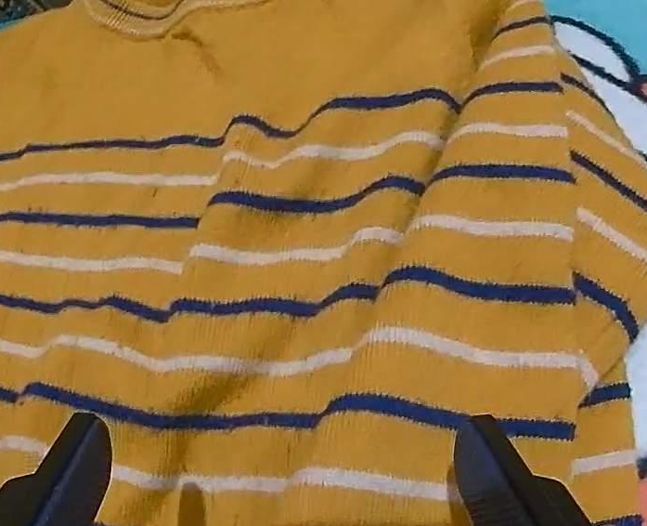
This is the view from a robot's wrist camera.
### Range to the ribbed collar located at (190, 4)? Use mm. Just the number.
264

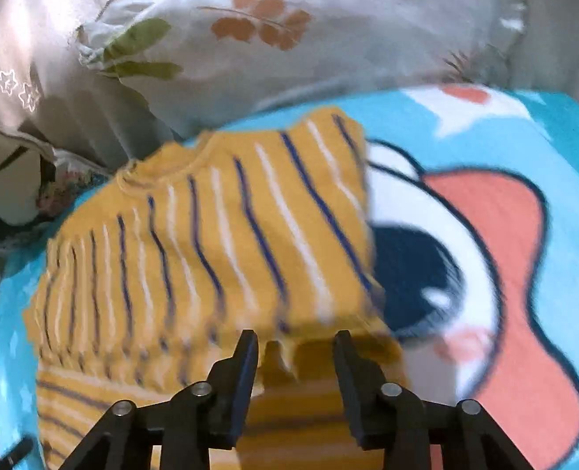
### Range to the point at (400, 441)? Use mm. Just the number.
48

